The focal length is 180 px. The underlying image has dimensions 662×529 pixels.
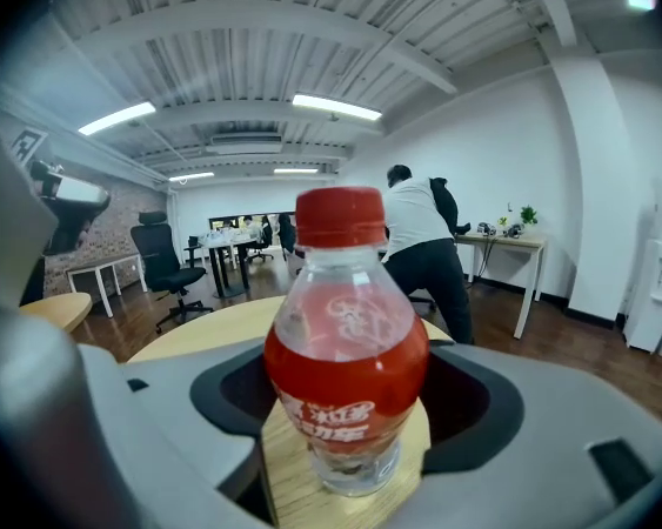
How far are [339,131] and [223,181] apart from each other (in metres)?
3.65

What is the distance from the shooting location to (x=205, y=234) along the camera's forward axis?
6.316 ft

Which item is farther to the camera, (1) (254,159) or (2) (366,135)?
(1) (254,159)

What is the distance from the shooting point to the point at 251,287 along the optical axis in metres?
2.64

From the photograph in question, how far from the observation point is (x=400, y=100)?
7.180 ft

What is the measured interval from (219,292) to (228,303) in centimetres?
30.7

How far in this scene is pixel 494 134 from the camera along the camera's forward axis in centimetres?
127.5

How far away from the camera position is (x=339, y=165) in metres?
5.08

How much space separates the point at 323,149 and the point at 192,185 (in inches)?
154.92

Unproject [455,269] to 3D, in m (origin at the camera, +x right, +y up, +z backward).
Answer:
(0.582, -0.032, -0.721)

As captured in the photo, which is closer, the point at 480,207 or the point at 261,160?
the point at 480,207

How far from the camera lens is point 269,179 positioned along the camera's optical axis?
5.09 meters

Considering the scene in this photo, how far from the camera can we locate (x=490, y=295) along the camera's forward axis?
5.486ft

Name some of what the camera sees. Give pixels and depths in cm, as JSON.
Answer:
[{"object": "upright bottle", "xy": [348, 342], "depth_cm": 6.5}]

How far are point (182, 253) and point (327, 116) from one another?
548.6cm

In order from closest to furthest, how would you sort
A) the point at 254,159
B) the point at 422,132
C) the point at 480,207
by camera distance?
the point at 480,207
the point at 422,132
the point at 254,159

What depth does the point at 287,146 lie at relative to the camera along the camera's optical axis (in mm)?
3929

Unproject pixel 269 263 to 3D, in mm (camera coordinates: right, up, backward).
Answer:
(-1431, 6, -4103)
